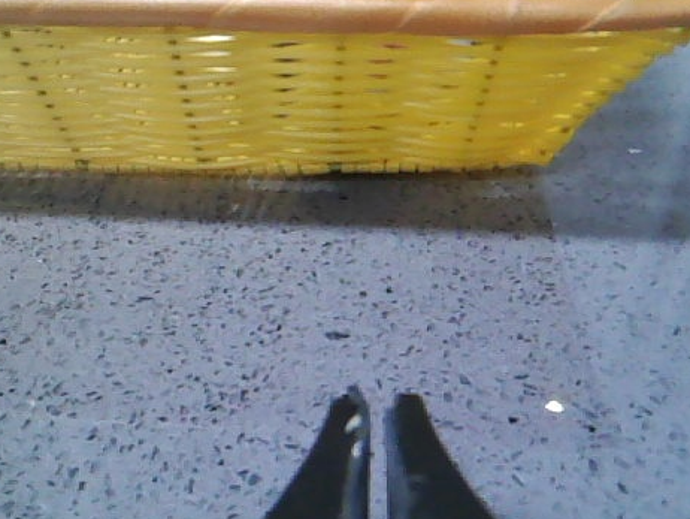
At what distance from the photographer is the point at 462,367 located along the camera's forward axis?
0.18m

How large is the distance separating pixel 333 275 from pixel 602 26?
9.7cm

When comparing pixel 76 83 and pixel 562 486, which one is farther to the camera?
pixel 76 83

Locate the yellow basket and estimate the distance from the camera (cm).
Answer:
(260, 86), 19.7 cm

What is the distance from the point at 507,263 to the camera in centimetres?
21.6

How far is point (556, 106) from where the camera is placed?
0.657 ft

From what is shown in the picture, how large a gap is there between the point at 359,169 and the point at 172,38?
7.7 cm

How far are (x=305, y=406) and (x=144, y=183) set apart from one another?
0.11 metres

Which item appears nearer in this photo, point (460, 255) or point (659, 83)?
point (460, 255)

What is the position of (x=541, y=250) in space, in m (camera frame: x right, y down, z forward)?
(0.060, -0.003, 0.221)

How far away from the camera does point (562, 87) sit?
0.19 m

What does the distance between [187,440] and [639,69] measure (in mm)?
143

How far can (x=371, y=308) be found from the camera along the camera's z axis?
201 millimetres

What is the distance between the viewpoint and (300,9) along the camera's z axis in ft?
0.56

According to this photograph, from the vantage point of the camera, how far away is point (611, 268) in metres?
0.21

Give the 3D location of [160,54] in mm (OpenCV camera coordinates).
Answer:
(-47, -52, 187)

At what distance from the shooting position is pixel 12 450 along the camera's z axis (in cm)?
16.6

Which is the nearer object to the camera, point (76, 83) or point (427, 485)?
point (427, 485)
